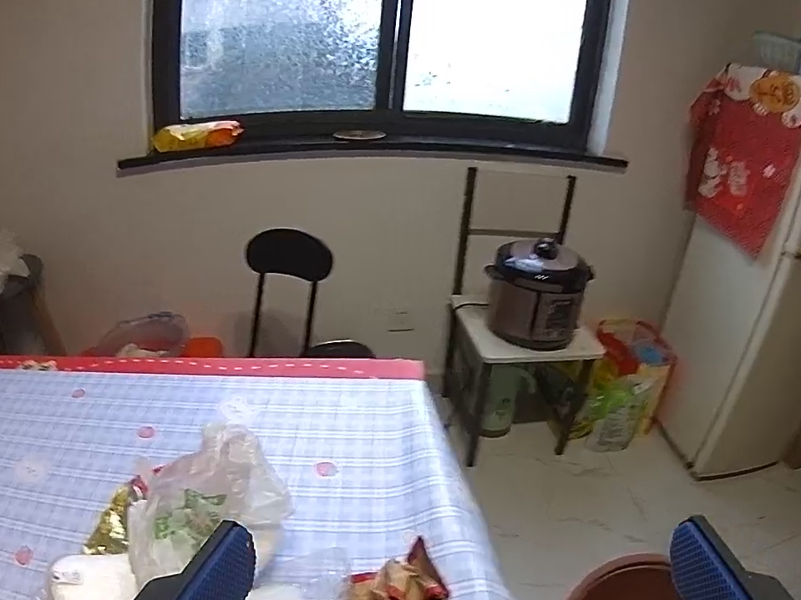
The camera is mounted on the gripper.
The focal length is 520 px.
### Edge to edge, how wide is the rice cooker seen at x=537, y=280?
about 26.5 centimetres

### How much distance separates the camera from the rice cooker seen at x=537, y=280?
about 132.1 centimetres

